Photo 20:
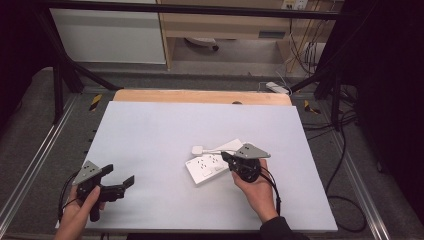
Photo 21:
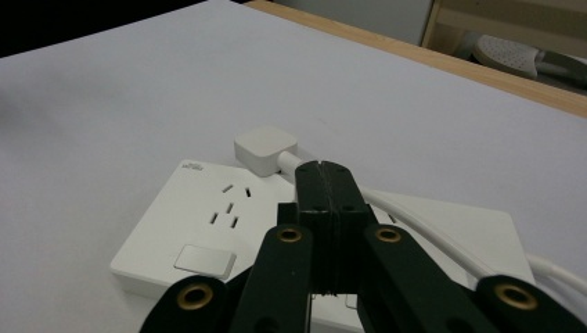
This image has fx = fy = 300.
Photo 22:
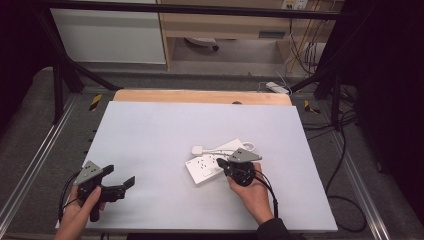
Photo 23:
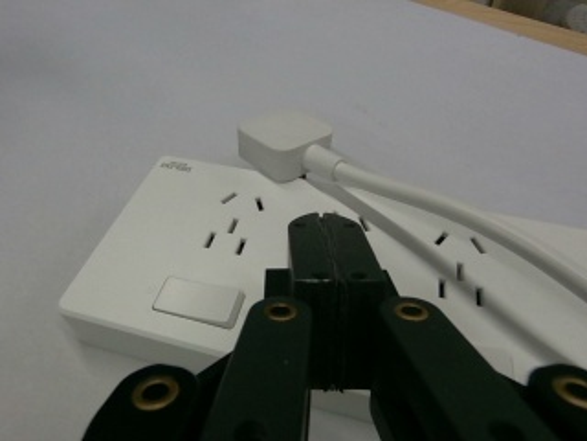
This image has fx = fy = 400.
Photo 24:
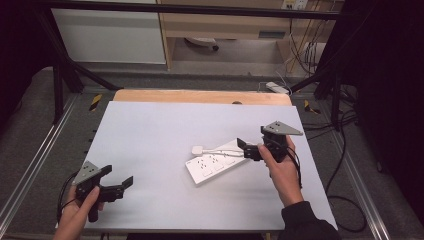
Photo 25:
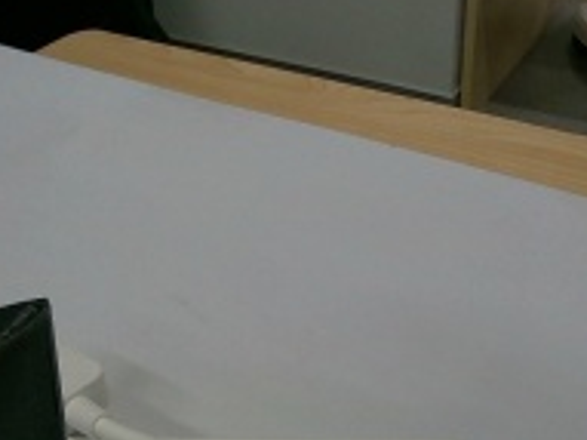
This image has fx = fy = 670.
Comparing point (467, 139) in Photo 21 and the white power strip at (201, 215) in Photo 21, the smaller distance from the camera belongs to the white power strip at (201, 215) in Photo 21.
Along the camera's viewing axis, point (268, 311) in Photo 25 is 0.320 m out.
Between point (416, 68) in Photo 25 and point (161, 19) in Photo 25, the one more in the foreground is point (416, 68) in Photo 25.
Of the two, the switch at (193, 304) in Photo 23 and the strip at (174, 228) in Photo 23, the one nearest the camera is the switch.
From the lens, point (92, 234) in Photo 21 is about 0.193 m away.
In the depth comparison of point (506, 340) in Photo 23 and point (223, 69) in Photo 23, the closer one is point (506, 340) in Photo 23.
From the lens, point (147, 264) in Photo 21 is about 0.153 m away.
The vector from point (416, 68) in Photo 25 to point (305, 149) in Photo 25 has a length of 1.197 m.
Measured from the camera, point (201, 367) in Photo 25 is 0.297 m away.
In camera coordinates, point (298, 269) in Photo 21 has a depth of 0.061 m.
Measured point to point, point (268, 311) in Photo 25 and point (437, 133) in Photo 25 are 0.211 m apart.
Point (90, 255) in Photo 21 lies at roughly 0.183 m from the camera.
